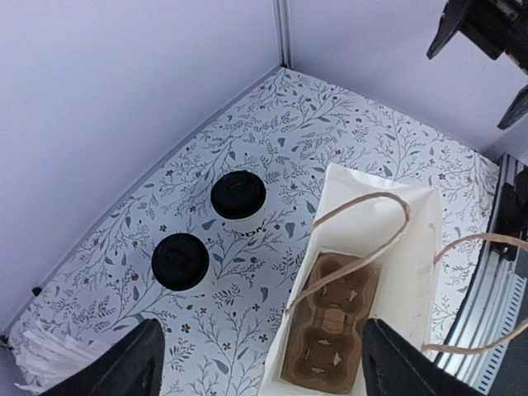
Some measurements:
Determine whether the cardboard carrier at (330, 334) is positioned to the right of the gripper in the frame. Return a boolean.
true

After a 10 inches push forward along its pointing axis, is the end effector still shy of the cardboard carrier at (330, 334)? Return a boolean.
false

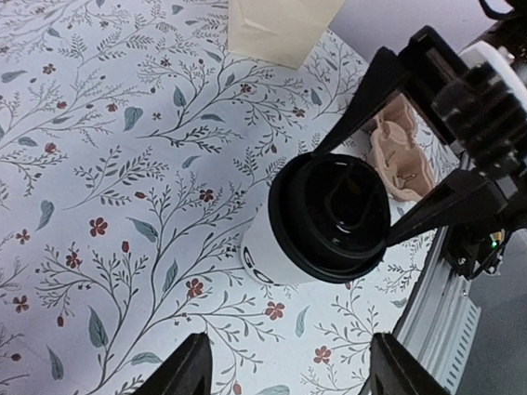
Determine whether the coffee cup at (262, 249) is positioned to the right of the gripper in the frame. Return a boolean.
false

After a 3 inches push forward along its pointing axis, is the end effector still shy of the coffee cup at (262, 249)? Return a boolean.
true

